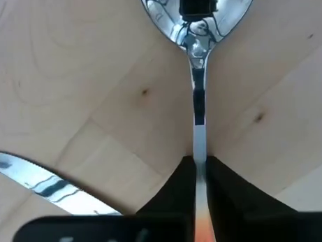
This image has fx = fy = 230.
the knife at (x=49, y=186) vs the spoon at (x=197, y=101), which is further away
Answer:
The knife
What's the z-distance of pixel (x=260, y=122) from the camera (m)?
Answer:
0.081 meters
distance camera pixel (x=232, y=180)
(in m)
Answer:
0.076 meters
Which has the larger depth value, pixel (x=301, y=37) or pixel (x=266, y=183)?
Answer:
Pixel (x=266, y=183)
